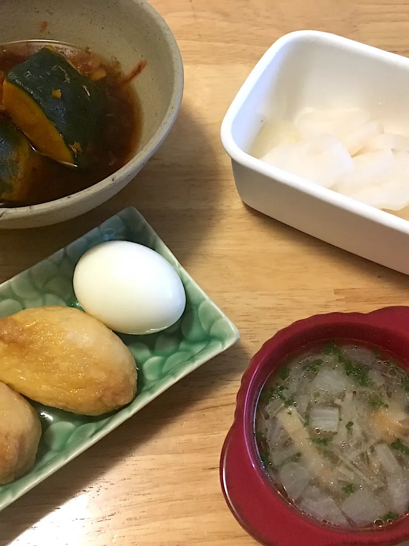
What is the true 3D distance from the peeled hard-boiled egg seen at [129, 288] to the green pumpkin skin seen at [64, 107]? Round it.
4 in
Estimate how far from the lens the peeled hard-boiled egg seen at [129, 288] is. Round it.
14 in
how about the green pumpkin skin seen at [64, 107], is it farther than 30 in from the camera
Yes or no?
no
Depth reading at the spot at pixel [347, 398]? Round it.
14 in
